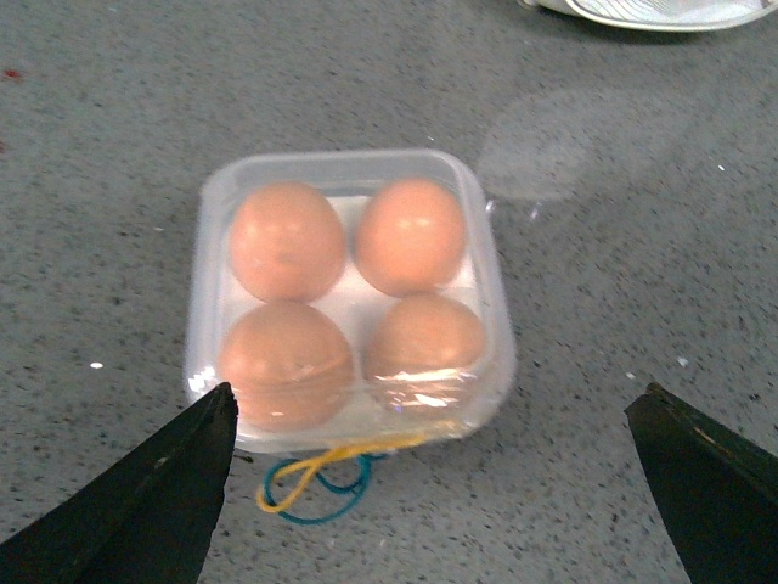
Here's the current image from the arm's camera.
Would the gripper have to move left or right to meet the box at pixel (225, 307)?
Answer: The box at pixel (225, 307)? left.
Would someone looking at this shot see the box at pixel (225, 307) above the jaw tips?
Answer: Yes.
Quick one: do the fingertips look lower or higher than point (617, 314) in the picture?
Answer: In the picture, the fingertips appear lower than point (617, 314).
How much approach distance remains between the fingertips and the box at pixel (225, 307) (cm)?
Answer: Looks like 4.7 cm.
